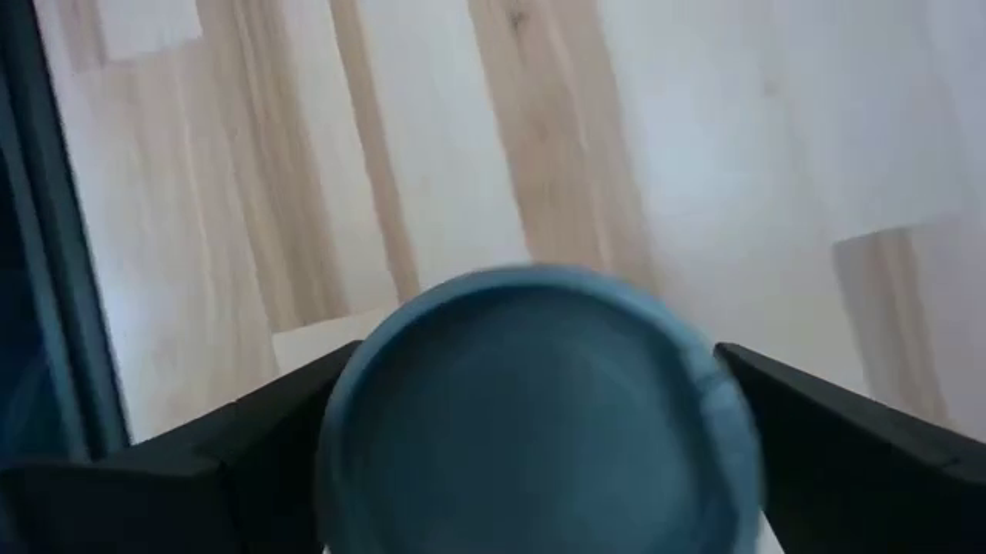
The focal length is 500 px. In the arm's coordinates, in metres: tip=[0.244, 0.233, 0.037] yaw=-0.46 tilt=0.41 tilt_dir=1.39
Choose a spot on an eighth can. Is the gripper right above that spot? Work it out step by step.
Eighth can: at (539, 416)
Going straight down, the gripper lands at: (553, 366)
Gap right in the image: about -0.002 m
Gap up in the image: about -0.005 m
Image right, in the arm's axes = (cos(yaw), sin(yaw)) = (cos(-0.46), sin(-0.46)) = (0.896, -0.444)
Image up, in the arm's axes = (-sin(yaw), cos(yaw)) = (0.444, 0.896)
Move = gap right * image right + gap up * image up = -0.002 * (0.896, -0.444) + (-0.005) * (0.444, 0.896) = (-0.004, -0.004) m
Goal = tip + move = (0.244, 0.233) + (-0.004, -0.004) = (0.240, 0.229) m
Length of the move = sqrt((-0.004)^2 + (-0.004)^2) = 0.006 m
Lined up (within 0.02 m)? 0.006 < 0.02, so yes
